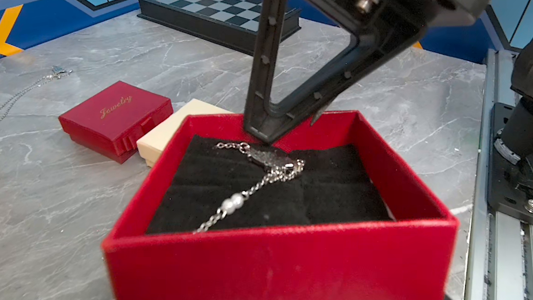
**Question:** Would the closed red box @ x=116, y=116 mostly fit inside a crop of the image's left half?
**Answer:** yes

**Question:** If this photo were flipped left-to-right, on which side would the closed red box @ x=116, y=116 appear, left or right?
**Answer:** right

